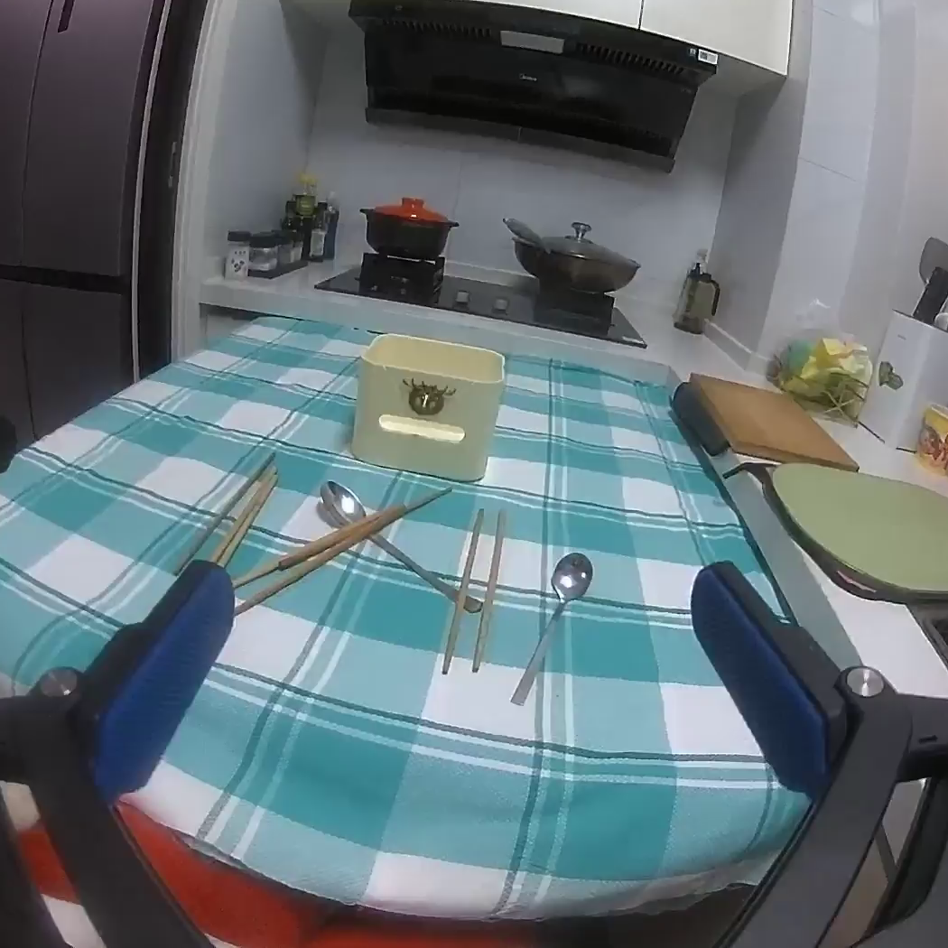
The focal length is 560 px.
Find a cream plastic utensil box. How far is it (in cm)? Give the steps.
Pixel: (426, 412)
Endpoints: (357, 394), (496, 419)
Apparent span = sqrt((496 - 357)**2 + (419 - 394)**2) = 141 px
True span ~ 15.7 cm
Depth = focal length * true span / apparent span = 560 * 15.7 / 141 = 62.4 cm
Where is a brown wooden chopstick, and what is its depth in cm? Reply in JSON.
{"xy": [492, 583], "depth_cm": 47.4}
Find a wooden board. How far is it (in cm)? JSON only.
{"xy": [763, 423], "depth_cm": 75.2}
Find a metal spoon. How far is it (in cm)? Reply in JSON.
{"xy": [571, 574], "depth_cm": 47.8}
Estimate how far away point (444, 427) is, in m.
0.617
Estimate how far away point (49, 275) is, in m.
1.123
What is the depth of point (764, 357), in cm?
111.0
